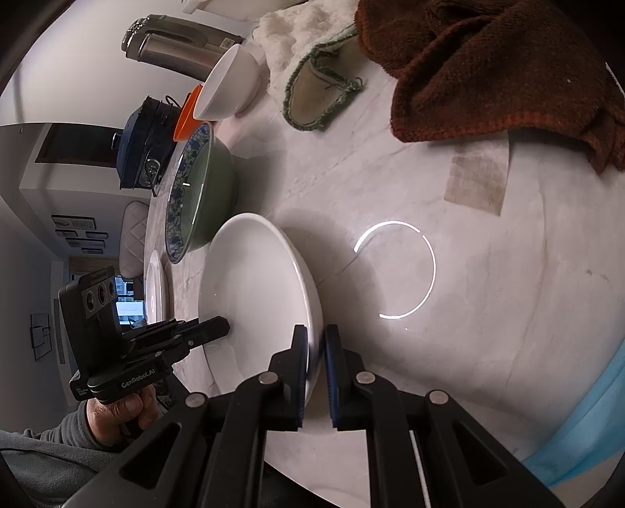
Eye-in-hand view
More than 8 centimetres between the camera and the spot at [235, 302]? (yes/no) yes
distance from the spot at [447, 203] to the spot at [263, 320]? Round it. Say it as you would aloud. thirteen centimetres
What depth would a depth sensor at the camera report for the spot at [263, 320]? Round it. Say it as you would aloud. sixteen centimetres
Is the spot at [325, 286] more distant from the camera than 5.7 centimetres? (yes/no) yes
